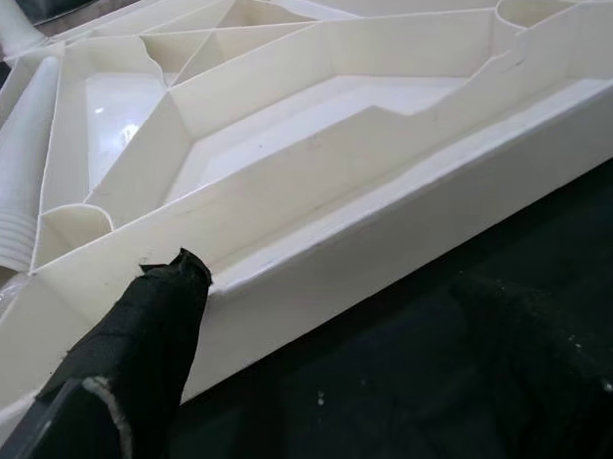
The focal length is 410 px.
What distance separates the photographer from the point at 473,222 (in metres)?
0.128

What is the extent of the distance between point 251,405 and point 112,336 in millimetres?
66

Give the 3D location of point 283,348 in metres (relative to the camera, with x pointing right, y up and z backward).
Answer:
(-0.007, -0.037, -0.127)

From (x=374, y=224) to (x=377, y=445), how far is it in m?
0.057

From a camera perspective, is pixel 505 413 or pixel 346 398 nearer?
pixel 505 413

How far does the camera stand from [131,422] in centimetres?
6.4

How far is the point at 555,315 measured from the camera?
71mm

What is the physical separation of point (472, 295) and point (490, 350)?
0.014 meters

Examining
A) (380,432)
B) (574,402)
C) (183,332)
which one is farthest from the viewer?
(380,432)

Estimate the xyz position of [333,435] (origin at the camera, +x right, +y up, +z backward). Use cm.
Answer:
(0.7, -5.5, -10.7)

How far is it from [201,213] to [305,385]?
2.43 inches

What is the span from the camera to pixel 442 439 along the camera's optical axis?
0.099 metres

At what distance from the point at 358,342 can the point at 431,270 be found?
0.035m

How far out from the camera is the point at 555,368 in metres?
0.063

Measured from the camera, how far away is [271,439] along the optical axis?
4.33 inches

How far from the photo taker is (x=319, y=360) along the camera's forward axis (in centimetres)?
12.2

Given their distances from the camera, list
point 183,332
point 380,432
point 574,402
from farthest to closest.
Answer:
point 380,432 > point 183,332 > point 574,402

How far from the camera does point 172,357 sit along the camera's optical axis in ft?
0.247

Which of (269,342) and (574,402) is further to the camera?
(269,342)

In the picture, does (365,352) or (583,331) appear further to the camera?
(365,352)

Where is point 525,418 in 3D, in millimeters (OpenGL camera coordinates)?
(38, -33, -71)

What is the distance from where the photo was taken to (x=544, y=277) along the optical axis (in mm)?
121
